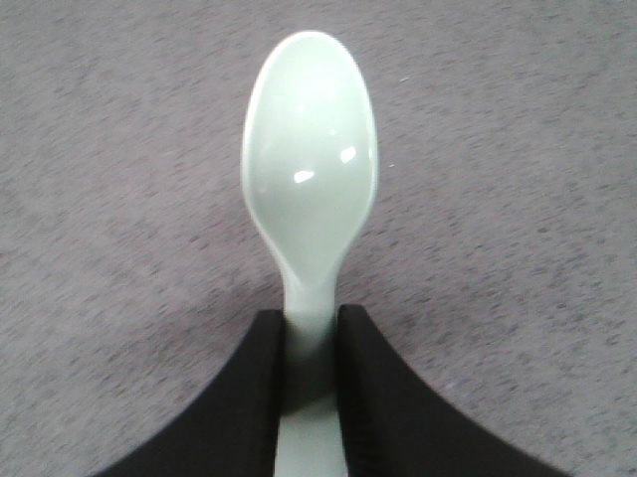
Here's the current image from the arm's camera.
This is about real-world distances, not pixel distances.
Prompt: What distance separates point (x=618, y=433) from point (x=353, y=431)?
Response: ~28.3 centimeters

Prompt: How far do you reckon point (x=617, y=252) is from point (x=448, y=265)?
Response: ~11.3 centimeters

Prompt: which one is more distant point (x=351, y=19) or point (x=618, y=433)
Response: point (x=351, y=19)

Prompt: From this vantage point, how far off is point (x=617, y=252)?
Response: ~33.4 centimeters

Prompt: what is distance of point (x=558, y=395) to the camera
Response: ~30.4 centimeters

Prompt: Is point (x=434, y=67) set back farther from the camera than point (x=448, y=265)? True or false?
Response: true

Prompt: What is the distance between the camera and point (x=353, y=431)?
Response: ~9.4 centimeters

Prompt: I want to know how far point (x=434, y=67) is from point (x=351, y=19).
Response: ~7.8 centimeters

